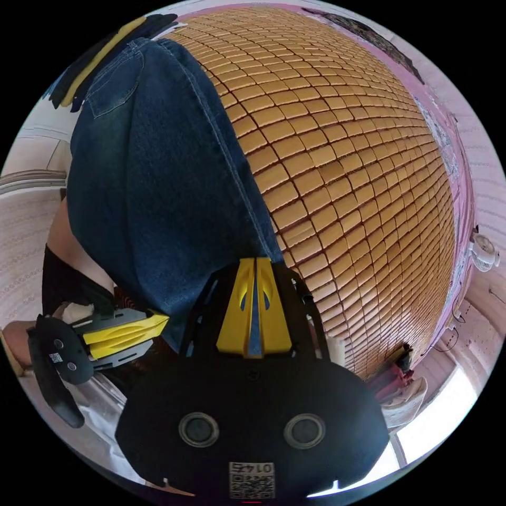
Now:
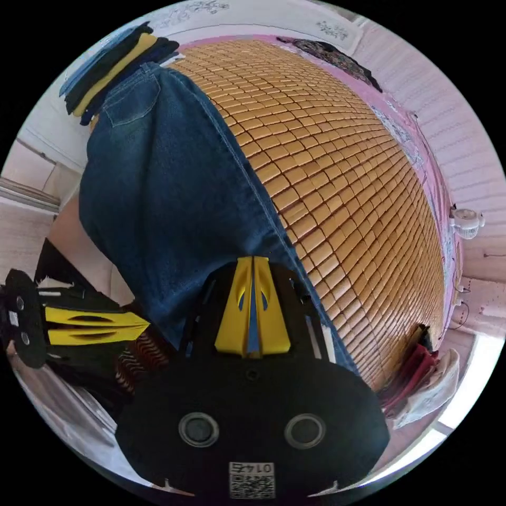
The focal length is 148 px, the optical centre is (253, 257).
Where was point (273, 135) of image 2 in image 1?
[287, 121]
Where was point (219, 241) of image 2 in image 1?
[210, 261]
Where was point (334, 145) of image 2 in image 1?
[367, 140]
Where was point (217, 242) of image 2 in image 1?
[208, 262]
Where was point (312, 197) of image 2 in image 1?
[324, 213]
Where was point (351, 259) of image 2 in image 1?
[352, 285]
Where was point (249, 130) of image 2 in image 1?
[253, 113]
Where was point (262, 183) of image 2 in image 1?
[263, 192]
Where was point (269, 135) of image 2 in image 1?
[280, 120]
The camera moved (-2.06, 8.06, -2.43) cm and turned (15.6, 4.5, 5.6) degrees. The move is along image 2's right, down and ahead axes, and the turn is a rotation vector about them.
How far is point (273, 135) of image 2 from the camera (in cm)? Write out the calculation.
In image 1: (287, 121)
Lens distortion: too large to triangulate
Depth by eye ≈ 21.0 cm
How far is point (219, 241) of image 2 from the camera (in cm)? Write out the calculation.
In image 1: (210, 261)
Lens distortion: small
With the camera's turn undone = (210, 261) rotated by (-15.6, -4.5, -5.6) degrees = (197, 309)
Parallax in y = 309 - 241 = 68 px
Pixels from centre = 309 - 257 = 52 px
Depth = (focal length × move down - pixels from centre × move ahead) / parallax = (148 × 8.06 - 52 × (-2.43)) / 68 = (1192.88 - (-126.36)) / 68 = 1319.24 / 68 = 19.4 cm
